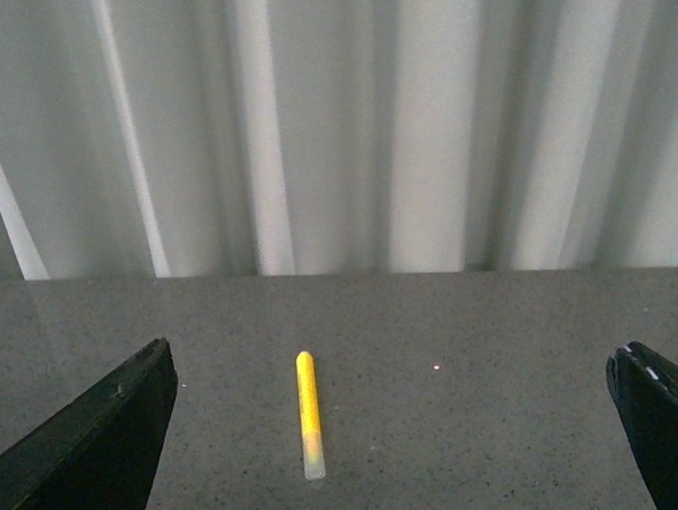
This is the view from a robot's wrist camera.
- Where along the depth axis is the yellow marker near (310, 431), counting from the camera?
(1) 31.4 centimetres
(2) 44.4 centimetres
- (2)
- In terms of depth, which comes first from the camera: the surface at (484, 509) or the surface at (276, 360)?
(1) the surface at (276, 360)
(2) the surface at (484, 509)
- (2)
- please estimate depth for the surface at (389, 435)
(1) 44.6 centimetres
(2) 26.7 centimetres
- (1)
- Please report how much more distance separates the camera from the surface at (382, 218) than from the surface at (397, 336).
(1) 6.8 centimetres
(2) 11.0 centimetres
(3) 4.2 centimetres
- (2)
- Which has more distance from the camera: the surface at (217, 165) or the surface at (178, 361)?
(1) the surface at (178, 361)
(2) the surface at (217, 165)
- (2)
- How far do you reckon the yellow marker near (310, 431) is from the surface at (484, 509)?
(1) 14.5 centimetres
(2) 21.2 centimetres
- (1)
